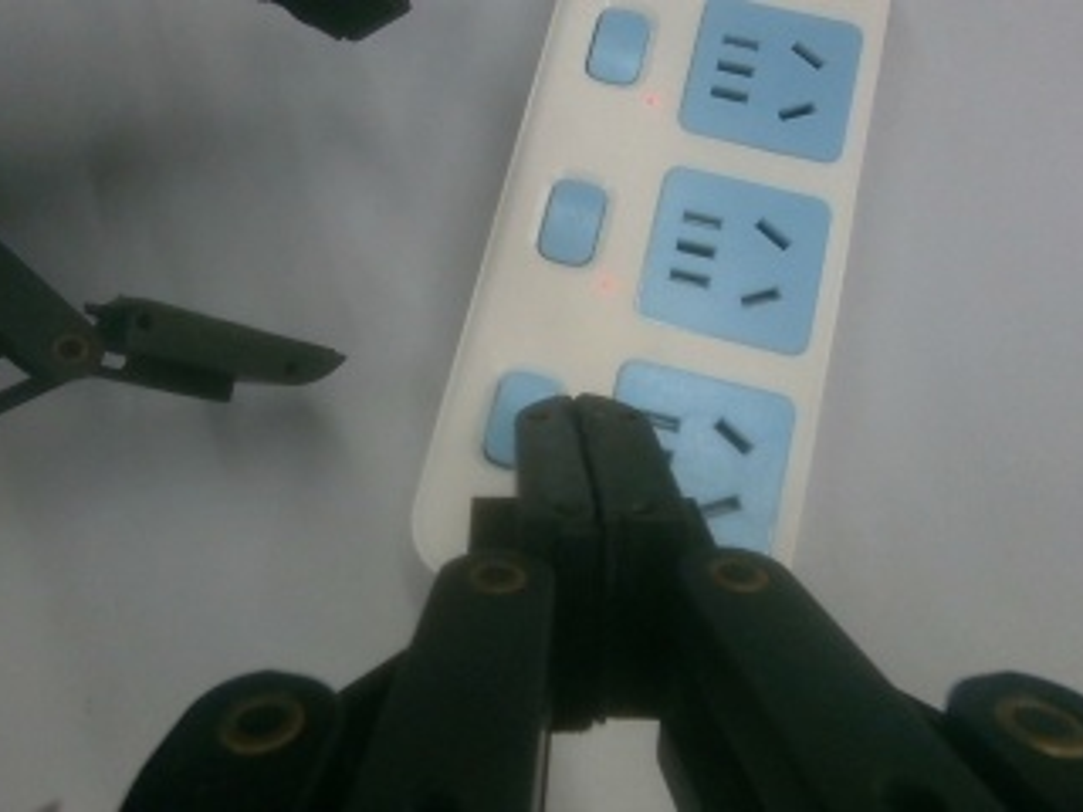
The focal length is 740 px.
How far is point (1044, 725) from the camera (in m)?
0.05
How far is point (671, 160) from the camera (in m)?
0.15
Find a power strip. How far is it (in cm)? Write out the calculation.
Pixel: (658, 296)
Edge pixels: (488, 253), (835, 315)
Size in the image = sqrt((835 - 488)**2 + (315 - 253)**2) = 352 px
Actual size ~ 7.0 cm
Distance = focal length * actual size / size in the image = 740 * 7.0 / 352 = 14.7 cm
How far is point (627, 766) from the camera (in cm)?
15.7
